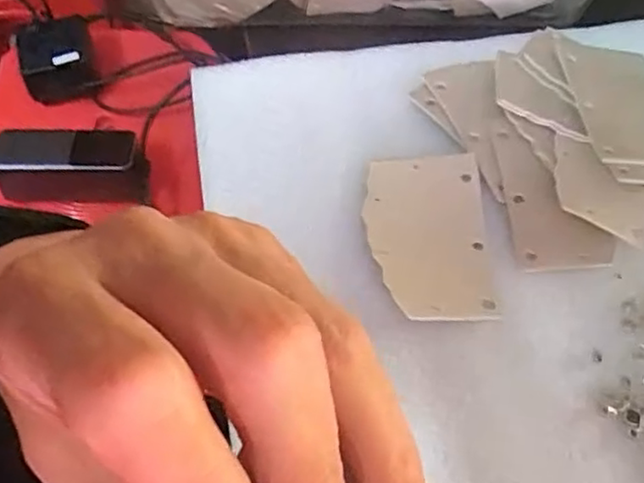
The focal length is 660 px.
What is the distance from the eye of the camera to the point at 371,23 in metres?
0.39

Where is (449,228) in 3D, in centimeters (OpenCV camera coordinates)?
(5.8, -0.6, 30.1)

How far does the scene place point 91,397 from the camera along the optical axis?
0.345 ft

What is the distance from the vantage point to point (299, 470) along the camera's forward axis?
0.393 ft

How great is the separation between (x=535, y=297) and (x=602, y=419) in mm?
57

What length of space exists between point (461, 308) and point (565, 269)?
5.6 cm

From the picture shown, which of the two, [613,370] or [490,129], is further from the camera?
[490,129]

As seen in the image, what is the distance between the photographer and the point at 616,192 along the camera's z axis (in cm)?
30.9

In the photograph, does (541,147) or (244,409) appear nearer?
(244,409)

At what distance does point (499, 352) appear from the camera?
277 mm

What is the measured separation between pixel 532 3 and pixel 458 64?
70 mm

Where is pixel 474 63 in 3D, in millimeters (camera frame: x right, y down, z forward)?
(82, -96, 355)

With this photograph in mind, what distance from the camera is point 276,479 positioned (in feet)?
0.39

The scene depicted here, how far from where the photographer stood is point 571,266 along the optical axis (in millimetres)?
300

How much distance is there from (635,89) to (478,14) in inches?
4.13

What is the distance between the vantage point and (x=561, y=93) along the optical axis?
0.34m

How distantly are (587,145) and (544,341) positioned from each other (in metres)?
0.10

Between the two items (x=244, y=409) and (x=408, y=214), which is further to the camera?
(x=408, y=214)

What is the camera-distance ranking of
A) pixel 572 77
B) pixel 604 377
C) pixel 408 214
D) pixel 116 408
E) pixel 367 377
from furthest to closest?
1. pixel 572 77
2. pixel 408 214
3. pixel 604 377
4. pixel 367 377
5. pixel 116 408

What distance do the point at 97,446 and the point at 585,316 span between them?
236 mm

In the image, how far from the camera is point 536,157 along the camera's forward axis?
31.9 centimetres

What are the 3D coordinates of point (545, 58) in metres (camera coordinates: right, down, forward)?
(0.117, -0.096, 0.347)

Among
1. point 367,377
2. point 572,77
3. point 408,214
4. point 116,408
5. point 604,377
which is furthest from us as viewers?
point 572,77
